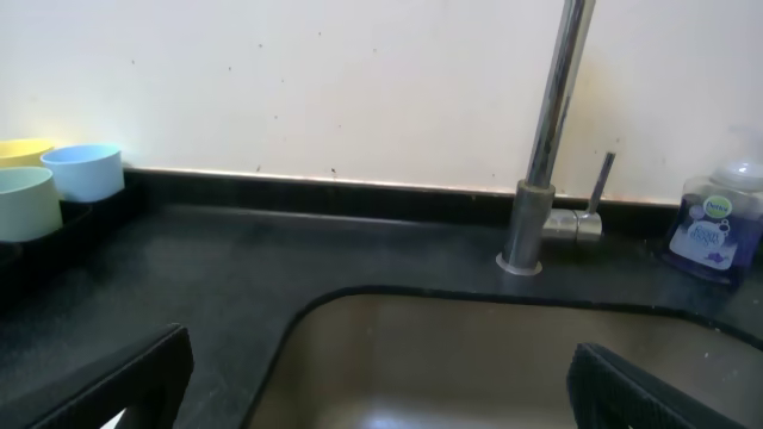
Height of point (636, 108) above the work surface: 0.16 m
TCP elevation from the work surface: 0.17 m
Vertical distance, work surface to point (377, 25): 0.23 m
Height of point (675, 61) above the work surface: 0.21 m
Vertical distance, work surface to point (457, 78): 0.18 m
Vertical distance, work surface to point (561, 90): 0.19 m
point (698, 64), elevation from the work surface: 0.21 m
